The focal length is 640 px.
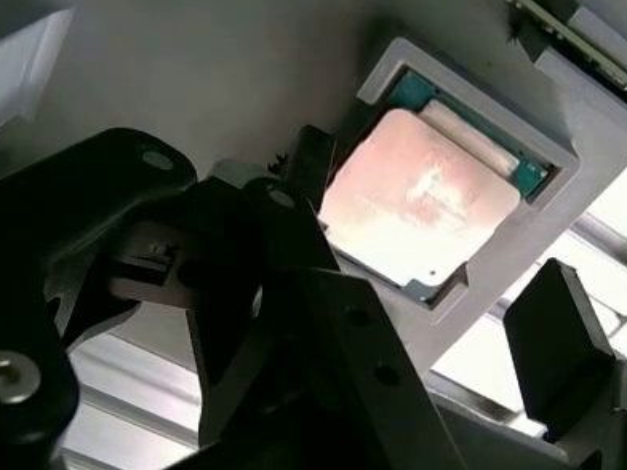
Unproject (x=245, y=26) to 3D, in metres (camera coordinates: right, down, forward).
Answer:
(-0.016, -0.051, 0.159)

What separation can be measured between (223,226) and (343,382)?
0.137 feet

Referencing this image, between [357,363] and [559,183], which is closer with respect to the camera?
[357,363]

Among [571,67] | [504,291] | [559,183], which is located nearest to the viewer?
[571,67]

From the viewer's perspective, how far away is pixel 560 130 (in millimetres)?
161

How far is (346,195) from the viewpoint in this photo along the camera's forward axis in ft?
0.540

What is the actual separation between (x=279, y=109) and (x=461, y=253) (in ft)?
0.202

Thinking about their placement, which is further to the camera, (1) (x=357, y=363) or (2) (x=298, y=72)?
(2) (x=298, y=72)

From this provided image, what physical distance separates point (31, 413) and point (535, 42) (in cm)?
12.1

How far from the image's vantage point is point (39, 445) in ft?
0.202

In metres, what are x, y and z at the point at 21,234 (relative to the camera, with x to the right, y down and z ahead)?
(-0.036, 0.000, 0.083)

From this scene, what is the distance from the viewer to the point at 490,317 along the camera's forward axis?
0.208 metres

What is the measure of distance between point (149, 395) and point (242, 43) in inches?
5.63

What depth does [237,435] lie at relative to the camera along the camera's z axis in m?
0.073

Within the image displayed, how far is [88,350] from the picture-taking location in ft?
0.768

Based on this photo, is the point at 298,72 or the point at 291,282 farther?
the point at 298,72

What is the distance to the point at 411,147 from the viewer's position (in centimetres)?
15.5

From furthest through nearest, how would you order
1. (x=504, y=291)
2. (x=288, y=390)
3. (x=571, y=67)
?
(x=504, y=291) > (x=571, y=67) > (x=288, y=390)

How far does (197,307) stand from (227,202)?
0.019 m

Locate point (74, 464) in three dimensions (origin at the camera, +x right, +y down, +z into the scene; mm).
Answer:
(-99, 96, 271)

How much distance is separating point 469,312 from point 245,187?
107 millimetres

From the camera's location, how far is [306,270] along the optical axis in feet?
0.308

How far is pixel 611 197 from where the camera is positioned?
17.9cm
